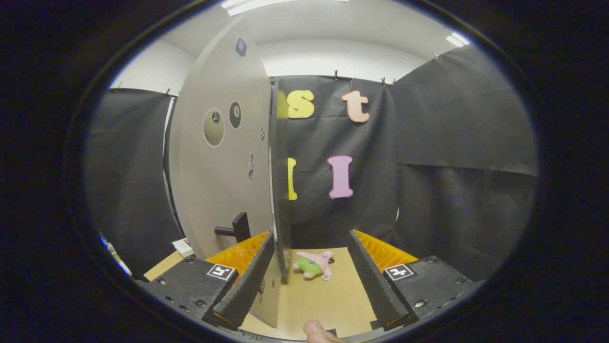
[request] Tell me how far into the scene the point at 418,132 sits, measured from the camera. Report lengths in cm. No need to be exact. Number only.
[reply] 70
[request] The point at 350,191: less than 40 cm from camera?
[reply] no
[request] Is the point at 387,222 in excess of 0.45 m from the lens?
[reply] yes
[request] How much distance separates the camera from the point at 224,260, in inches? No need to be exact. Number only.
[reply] 3
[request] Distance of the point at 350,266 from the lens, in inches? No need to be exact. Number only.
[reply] 27
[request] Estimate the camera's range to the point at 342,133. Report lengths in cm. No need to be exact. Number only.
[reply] 95
